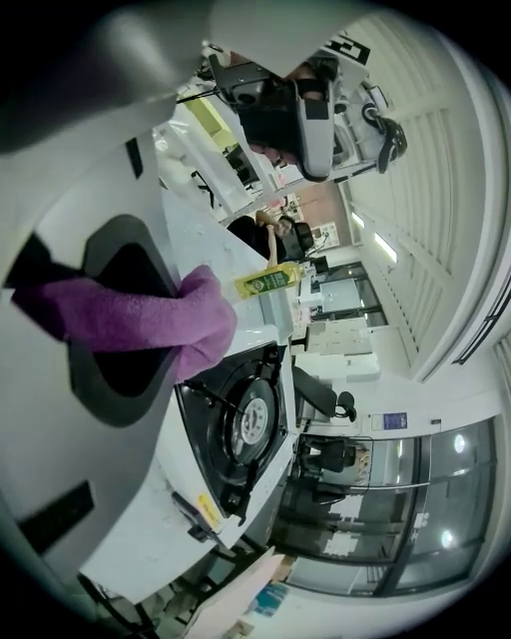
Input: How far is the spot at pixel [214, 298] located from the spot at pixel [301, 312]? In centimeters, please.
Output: 451.3 centimetres.
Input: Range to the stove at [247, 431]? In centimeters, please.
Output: 18.6 centimetres.
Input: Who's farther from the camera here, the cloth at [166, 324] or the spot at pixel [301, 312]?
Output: The spot at pixel [301, 312].
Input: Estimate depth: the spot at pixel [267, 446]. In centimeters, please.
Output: 21.0 centimetres.
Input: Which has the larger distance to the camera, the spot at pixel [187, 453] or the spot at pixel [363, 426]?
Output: The spot at pixel [363, 426].
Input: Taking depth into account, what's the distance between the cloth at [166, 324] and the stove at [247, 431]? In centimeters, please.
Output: 19.1 centimetres.
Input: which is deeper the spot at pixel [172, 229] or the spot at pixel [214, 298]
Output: The spot at pixel [172, 229].
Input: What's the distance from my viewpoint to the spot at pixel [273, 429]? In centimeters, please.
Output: 23.5 centimetres.
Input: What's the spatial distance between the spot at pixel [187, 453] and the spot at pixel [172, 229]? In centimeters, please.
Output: 30.8 centimetres.
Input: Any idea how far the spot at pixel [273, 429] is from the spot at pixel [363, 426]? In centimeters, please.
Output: 308.6 centimetres.
